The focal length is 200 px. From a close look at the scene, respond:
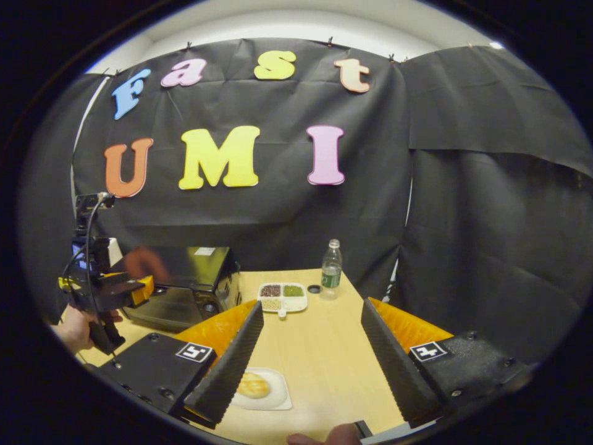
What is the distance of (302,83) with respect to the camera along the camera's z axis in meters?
0.729

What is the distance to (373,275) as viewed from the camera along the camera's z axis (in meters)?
0.956

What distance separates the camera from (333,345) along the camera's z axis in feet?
1.282

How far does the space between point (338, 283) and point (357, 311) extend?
11.6 cm

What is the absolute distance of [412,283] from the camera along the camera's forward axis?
0.823 m

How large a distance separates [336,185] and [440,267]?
2.061 ft

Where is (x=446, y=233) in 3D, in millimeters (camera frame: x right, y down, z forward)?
(638, 49, 670)

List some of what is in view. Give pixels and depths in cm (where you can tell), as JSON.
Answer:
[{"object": "oven", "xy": [188, 281], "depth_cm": 35.5}, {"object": "water bottle", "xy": [332, 269]}, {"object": "white plate", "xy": [280, 398]}, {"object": "golden bun", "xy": [253, 385]}]

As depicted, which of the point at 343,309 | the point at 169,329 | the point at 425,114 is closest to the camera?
the point at 169,329

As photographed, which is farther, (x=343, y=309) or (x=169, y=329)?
(x=343, y=309)

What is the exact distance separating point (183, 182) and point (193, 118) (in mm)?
331

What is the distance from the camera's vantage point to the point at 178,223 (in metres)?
0.743

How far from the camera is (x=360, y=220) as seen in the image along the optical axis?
2.875 ft

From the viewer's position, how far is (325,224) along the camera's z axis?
85.3cm

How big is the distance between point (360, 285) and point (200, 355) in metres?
1.020

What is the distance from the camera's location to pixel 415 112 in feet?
2.506

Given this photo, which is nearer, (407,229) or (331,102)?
(331,102)

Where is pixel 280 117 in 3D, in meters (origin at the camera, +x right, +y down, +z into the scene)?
(-0.077, -0.519, 0.754)
